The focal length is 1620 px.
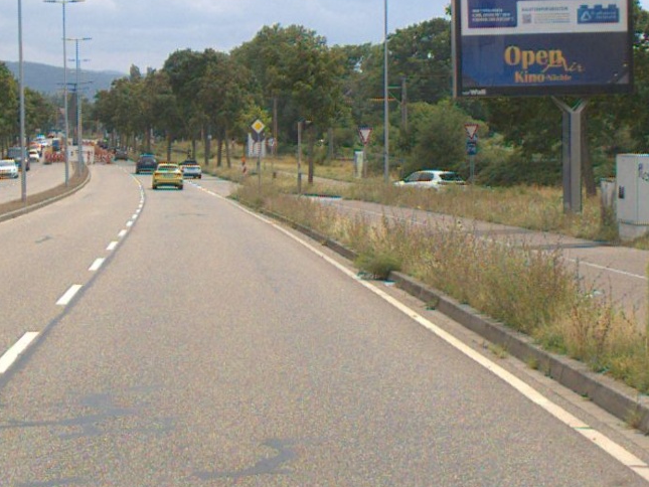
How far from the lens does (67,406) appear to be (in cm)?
1008

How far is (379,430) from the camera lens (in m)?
9.51

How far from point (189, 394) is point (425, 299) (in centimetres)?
787

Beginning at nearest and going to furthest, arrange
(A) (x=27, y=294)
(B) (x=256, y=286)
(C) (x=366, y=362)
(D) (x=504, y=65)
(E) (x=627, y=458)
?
(E) (x=627, y=458), (C) (x=366, y=362), (A) (x=27, y=294), (B) (x=256, y=286), (D) (x=504, y=65)

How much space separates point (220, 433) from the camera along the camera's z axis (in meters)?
9.18

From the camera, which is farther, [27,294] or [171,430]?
[27,294]

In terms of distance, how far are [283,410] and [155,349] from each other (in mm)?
3290

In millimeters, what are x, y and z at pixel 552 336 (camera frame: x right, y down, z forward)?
(1778, 685, 12918)

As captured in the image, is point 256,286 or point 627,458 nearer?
point 627,458

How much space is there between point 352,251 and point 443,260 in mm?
8619

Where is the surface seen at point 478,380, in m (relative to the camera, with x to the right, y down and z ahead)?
(1.07, 0.92, 11.56)

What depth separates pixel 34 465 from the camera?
323 inches

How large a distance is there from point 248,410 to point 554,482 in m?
2.55

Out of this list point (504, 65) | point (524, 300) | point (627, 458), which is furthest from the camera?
point (504, 65)

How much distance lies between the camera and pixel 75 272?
22.0 m

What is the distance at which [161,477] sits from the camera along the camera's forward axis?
25.8ft

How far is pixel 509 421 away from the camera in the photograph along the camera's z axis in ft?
32.4

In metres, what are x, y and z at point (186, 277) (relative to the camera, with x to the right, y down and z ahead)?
(-1.82, 0.42, 21.33)

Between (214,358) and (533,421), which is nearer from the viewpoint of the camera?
(533,421)

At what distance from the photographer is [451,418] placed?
32.6 ft

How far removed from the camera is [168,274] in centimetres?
2188

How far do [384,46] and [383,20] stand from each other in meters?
1.04

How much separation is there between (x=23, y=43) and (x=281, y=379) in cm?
4915
